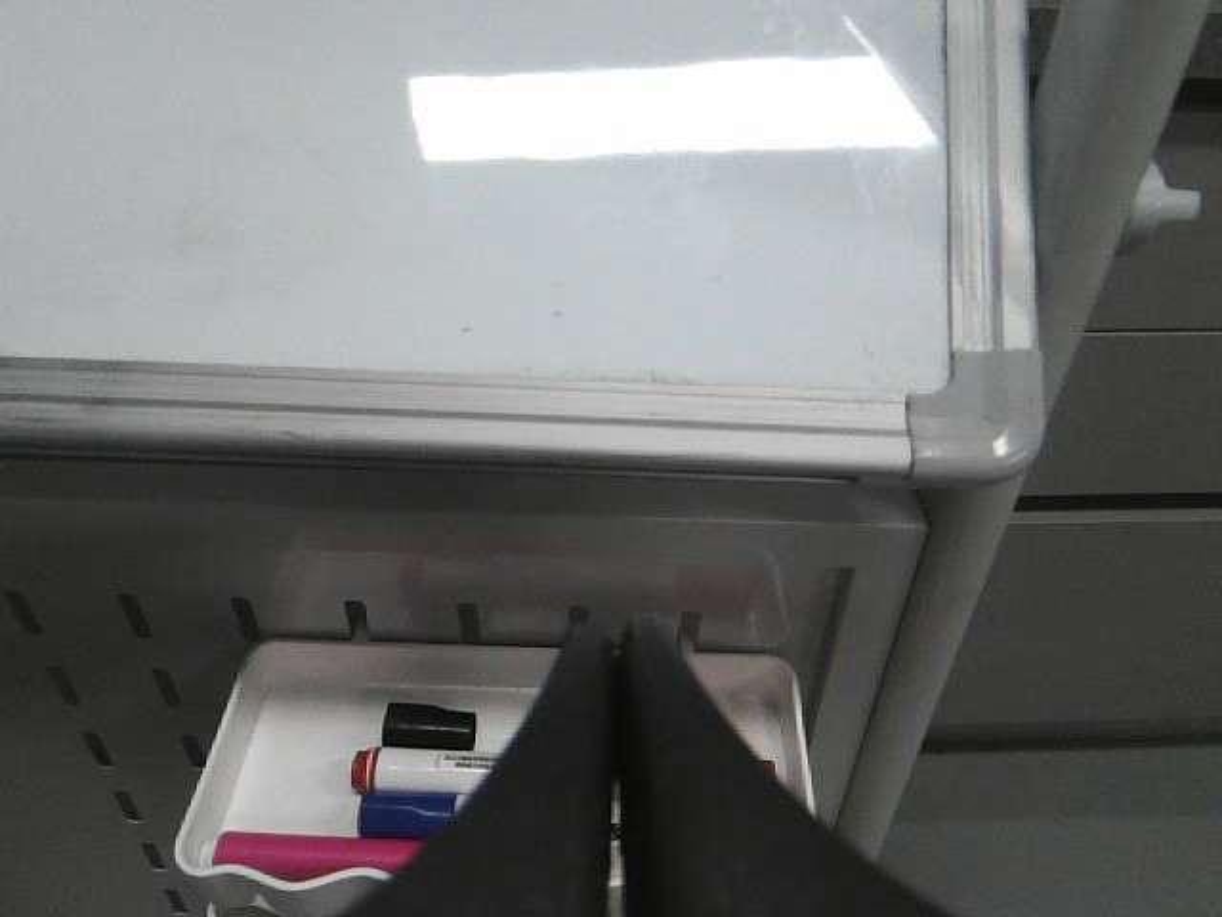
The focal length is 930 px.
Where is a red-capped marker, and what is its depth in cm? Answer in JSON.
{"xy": [430, 770], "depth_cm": 32.3}
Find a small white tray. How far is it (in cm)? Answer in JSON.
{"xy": [289, 669], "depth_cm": 34.5}
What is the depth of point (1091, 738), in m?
1.101
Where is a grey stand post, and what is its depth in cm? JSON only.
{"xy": [955, 633], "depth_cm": 31.3}
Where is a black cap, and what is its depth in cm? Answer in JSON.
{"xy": [430, 726], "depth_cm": 33.5}
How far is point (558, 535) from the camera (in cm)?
29.1
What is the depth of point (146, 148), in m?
0.232
